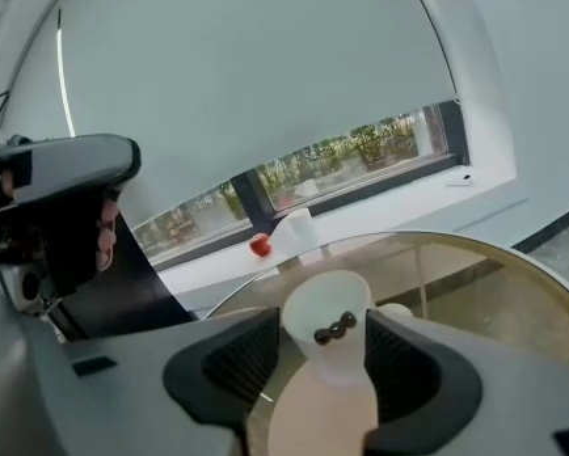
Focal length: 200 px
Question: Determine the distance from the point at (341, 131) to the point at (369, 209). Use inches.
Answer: roughly 11.4 in

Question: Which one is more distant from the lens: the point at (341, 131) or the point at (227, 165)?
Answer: the point at (227, 165)

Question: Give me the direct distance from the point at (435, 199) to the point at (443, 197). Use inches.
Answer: roughly 1.1 in

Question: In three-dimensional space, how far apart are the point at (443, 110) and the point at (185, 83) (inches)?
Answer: roughly 40.6 in

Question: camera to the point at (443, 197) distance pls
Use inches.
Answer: roughly 19.3 in

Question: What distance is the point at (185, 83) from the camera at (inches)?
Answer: roughly 24.2 in

